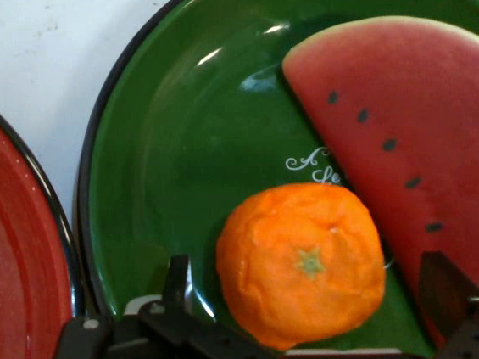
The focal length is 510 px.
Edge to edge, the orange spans 0.059 m.
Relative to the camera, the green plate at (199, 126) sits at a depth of 0.231 m.
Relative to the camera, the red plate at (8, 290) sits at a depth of 0.201 m.
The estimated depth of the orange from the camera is 0.175 m.
